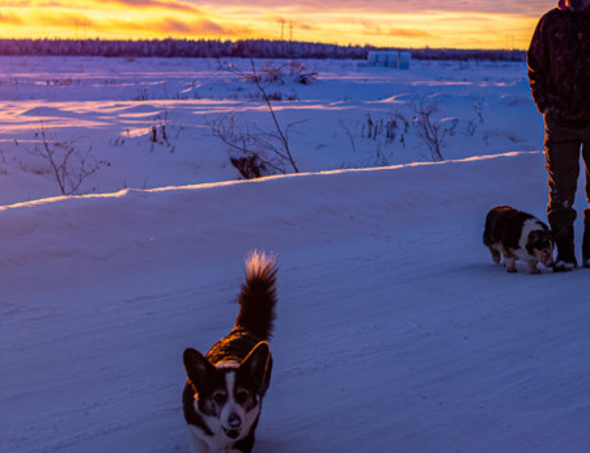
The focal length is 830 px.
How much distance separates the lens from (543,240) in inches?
242

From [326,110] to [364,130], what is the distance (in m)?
2.24

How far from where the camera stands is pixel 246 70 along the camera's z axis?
45024 mm

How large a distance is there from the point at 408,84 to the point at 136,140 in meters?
20.6

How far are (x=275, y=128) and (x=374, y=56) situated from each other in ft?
161

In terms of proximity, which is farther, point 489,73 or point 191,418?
point 489,73

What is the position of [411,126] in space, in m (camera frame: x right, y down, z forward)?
(2.49, -2.14, 17.72)

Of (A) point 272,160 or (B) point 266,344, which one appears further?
(A) point 272,160

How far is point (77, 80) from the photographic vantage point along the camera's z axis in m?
32.4

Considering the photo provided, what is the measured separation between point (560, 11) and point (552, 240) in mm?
1679

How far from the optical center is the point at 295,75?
32.0 meters

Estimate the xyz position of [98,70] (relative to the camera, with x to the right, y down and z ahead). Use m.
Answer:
(-10.64, -8.48, 45.24)

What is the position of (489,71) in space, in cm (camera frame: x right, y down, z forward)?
(1360, -1082, 5769)

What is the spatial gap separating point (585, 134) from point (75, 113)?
13.7 meters

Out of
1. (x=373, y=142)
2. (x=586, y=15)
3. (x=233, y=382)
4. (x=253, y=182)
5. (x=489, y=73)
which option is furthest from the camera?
(x=489, y=73)

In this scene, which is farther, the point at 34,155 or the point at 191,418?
the point at 34,155

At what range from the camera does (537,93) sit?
623 centimetres

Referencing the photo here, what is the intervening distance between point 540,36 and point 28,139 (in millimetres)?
9437

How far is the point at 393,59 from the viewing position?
6031 centimetres

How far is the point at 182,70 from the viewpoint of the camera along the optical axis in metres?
46.7

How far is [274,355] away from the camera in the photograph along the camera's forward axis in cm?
449

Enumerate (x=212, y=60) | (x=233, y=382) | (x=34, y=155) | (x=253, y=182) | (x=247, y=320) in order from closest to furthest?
(x=233, y=382) → (x=247, y=320) → (x=253, y=182) → (x=34, y=155) → (x=212, y=60)

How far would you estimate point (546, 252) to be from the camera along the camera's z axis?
244 inches
